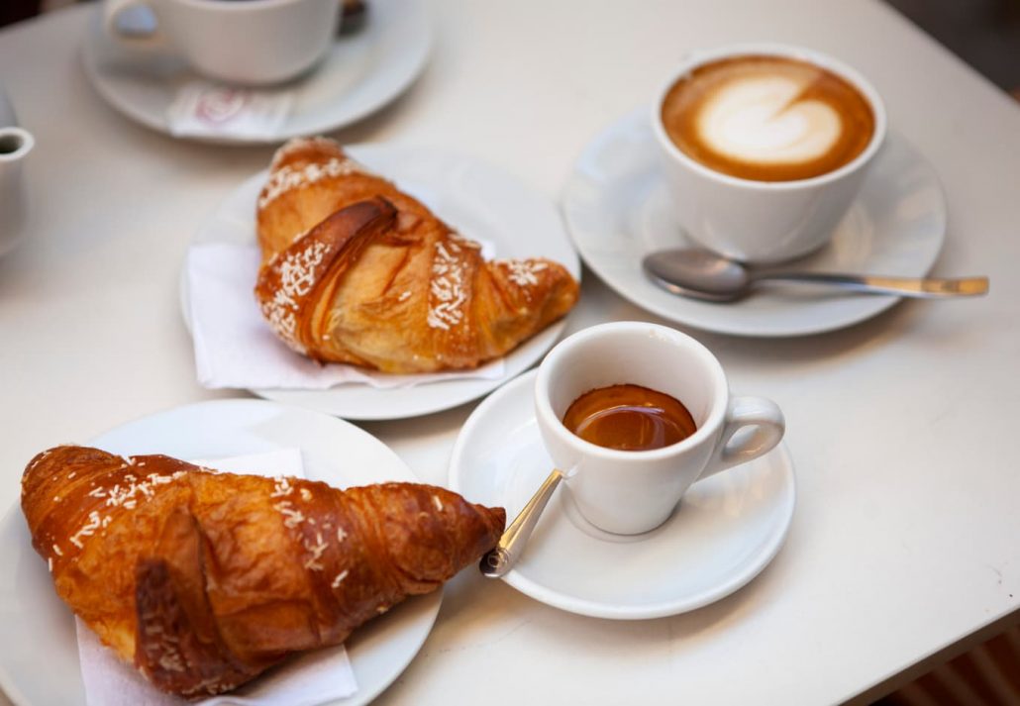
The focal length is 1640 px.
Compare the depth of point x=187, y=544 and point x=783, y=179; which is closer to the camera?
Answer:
point x=187, y=544
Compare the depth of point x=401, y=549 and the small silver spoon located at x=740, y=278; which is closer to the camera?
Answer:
point x=401, y=549
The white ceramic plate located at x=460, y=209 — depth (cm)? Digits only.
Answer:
65.2
